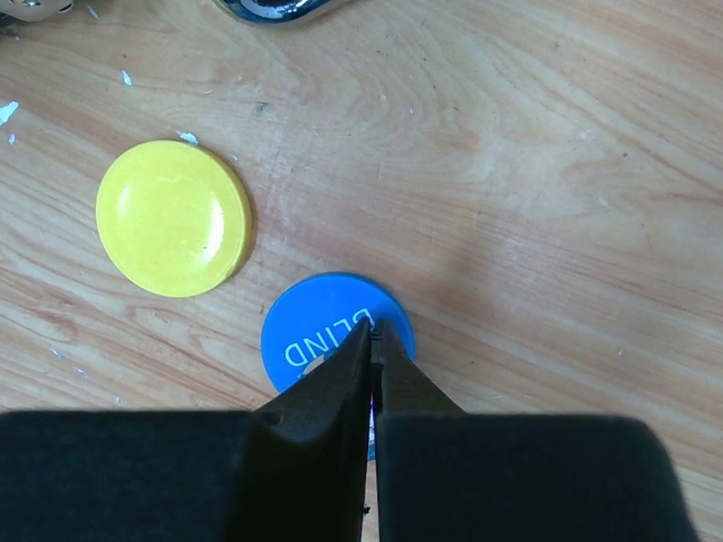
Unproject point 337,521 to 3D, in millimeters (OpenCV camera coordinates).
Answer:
(-3, 33, 64)

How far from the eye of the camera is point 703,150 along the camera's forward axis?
132mm

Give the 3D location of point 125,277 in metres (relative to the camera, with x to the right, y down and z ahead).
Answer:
(-0.079, 0.002, 0.170)

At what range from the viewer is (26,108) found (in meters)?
0.162

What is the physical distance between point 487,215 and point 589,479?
122mm

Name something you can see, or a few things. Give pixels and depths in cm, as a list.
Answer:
- yellow disc (175, 217): 15.6 cm
- blue disc (311, 328): 15.7 cm

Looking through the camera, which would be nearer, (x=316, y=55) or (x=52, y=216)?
(x=316, y=55)

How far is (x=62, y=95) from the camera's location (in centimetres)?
15.9

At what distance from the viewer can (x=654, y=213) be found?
0.452 feet

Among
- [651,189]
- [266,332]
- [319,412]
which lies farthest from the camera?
[266,332]

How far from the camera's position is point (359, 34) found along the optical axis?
0.462ft

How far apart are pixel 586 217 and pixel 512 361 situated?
5.1 centimetres

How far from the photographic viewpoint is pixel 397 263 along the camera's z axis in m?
0.154

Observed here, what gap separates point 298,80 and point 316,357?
0.280ft

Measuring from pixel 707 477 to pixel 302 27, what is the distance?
0.192 metres

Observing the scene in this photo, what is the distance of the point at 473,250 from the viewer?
14.9cm

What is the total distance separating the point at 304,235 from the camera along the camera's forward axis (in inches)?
6.16

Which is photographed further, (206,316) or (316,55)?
(206,316)
